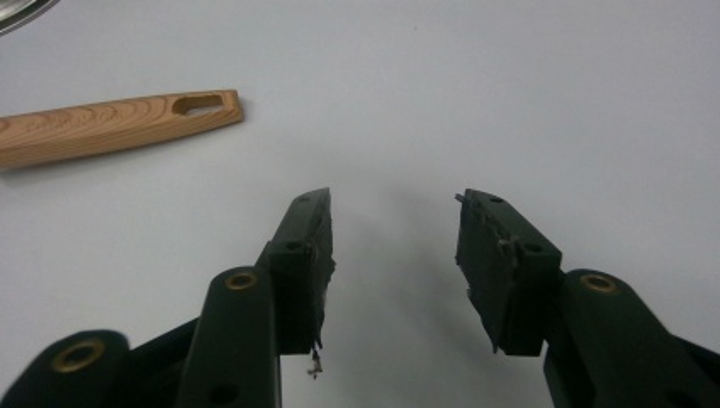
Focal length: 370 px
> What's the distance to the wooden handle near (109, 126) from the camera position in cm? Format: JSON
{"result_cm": 16.3}
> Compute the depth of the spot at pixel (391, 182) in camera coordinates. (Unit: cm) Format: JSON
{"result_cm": 17.1}
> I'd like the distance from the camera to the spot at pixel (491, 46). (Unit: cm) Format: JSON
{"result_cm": 20.7}
